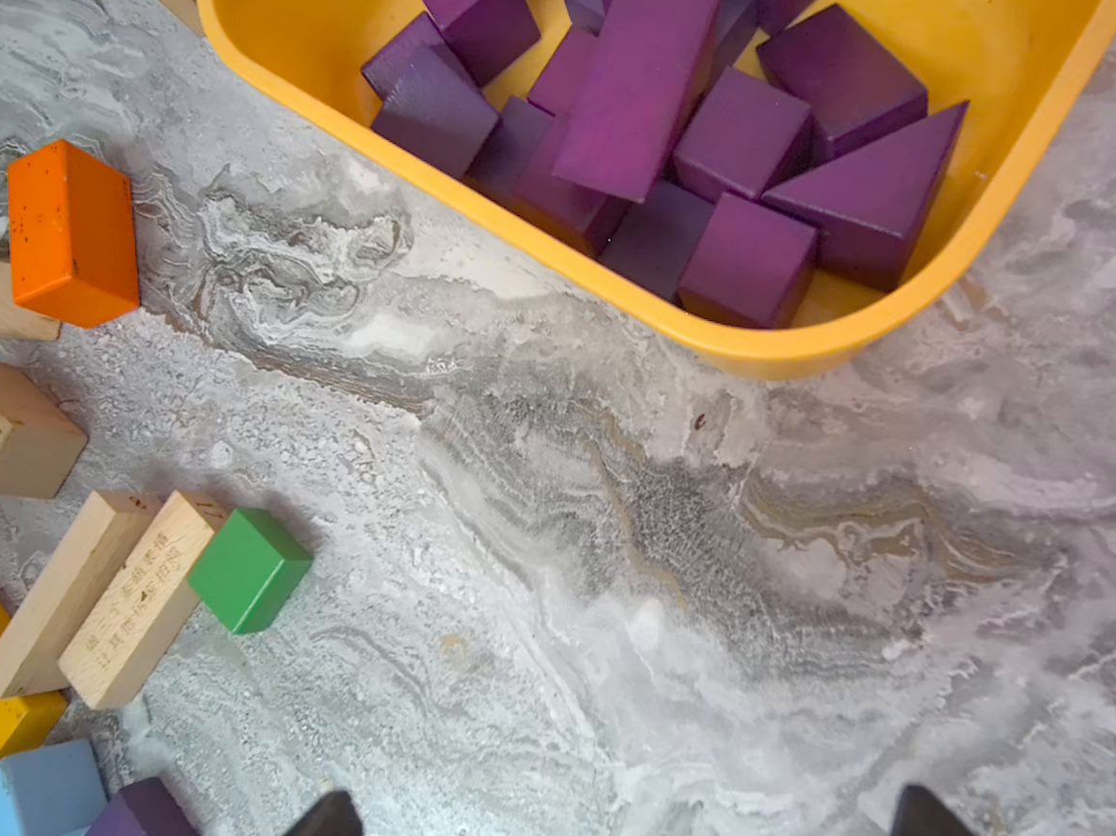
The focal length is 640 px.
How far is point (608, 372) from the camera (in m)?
0.217
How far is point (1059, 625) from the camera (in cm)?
17.5
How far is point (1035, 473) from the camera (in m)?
0.182
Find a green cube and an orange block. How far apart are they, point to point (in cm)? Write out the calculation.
Green cube: pixel (248, 573), depth ~ 22.1 cm
Orange block: pixel (71, 196), depth ~ 25.2 cm
Offset across the image ~ 15.9 cm
Depth offset = 25.2 - 22.1 = 3.1 cm
Straight-line distance = sqrt(offset across the image**2 + depth offset**2) = sqrt(15.9**2 + 3.1**2) = 16.2 cm
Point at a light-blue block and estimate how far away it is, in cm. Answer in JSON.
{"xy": [19, 815], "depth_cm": 21.2}
